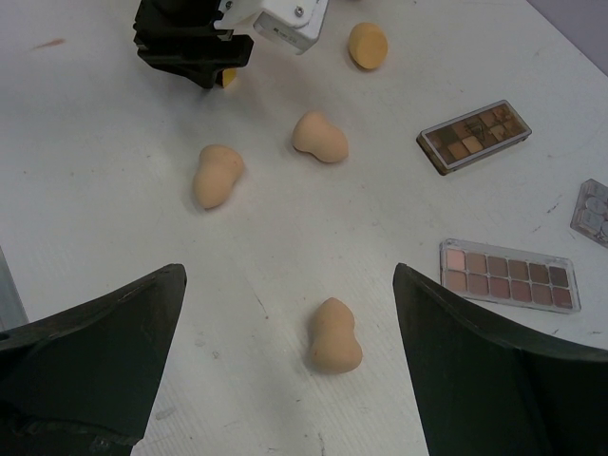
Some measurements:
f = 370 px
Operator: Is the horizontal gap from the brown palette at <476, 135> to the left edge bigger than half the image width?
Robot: yes
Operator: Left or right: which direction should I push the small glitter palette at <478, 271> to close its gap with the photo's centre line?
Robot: left
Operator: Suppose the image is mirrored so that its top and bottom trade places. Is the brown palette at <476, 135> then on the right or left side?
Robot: right
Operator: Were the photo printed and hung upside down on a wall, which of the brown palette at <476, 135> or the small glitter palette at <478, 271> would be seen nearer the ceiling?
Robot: the small glitter palette
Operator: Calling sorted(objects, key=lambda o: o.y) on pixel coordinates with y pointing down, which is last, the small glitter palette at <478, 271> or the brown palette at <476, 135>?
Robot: the small glitter palette
